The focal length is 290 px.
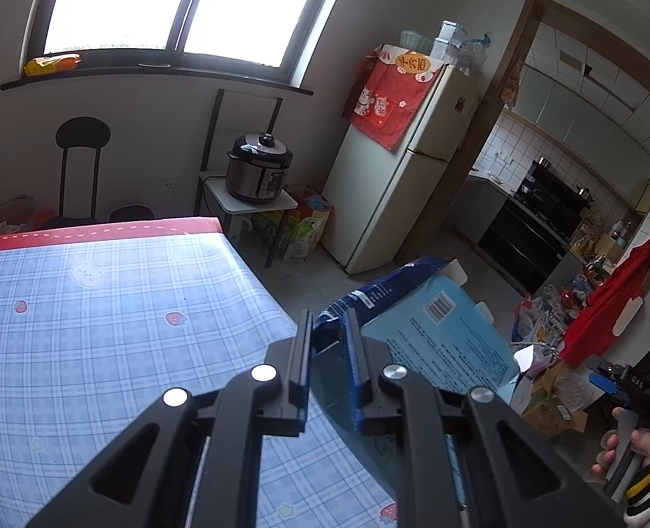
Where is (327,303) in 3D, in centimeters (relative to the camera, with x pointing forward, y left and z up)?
(155.1, -1.4, -21.7)

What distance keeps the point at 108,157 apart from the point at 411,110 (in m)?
1.456

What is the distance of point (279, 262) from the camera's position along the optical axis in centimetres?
166.4

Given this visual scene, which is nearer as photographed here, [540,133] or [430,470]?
[430,470]

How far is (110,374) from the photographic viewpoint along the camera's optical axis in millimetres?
256

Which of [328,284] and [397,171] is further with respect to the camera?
[328,284]

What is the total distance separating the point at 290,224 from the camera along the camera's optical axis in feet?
5.186

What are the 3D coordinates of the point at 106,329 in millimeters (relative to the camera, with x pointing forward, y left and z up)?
(293, 293, -93)

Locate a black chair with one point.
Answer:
[80, 159]

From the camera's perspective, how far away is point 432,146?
134.7 centimetres

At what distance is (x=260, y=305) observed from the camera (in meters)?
0.410

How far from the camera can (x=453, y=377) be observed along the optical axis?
138 mm

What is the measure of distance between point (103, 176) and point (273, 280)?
1044mm

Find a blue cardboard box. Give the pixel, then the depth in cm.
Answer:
(437, 336), 15.2 cm

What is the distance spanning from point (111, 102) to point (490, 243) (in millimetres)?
3443

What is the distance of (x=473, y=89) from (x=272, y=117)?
1.123m

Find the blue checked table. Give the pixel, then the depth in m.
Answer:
(96, 322), 0.291 m

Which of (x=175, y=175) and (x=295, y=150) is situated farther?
(x=295, y=150)

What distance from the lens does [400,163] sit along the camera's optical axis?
1354mm

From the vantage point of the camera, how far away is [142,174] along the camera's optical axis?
43.50 inches
